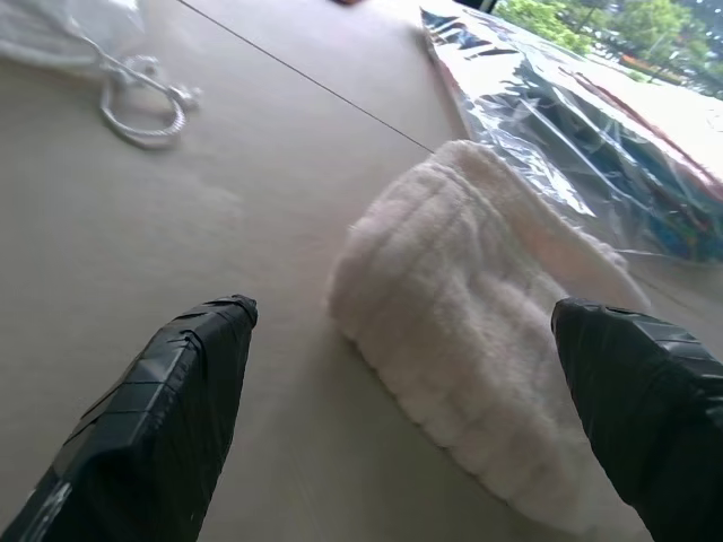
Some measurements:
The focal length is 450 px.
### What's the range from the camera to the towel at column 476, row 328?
13.9 cm.

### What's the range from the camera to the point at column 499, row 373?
13.5 cm.

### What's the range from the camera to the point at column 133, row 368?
6.5 cm.

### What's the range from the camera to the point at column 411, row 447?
13.8 cm.

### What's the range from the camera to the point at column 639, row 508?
7.0 cm.

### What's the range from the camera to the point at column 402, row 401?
14.0 cm.

